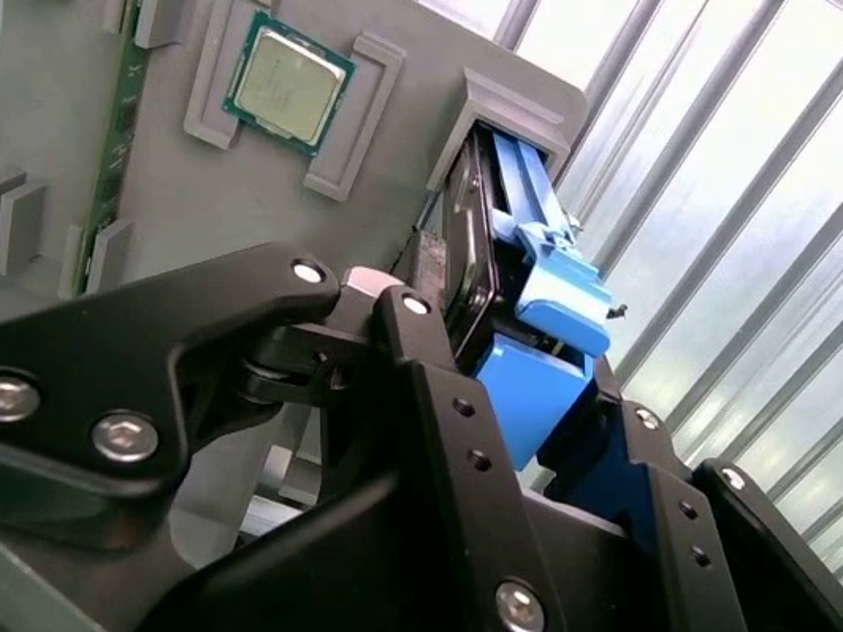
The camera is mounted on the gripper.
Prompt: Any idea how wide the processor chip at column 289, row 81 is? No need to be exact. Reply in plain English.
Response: The breadth of the processor chip at column 289, row 81 is about 37 millimeters.

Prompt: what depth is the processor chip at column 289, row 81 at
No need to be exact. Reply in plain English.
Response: The z-distance from the camera to the processor chip at column 289, row 81 is 220 millimeters.

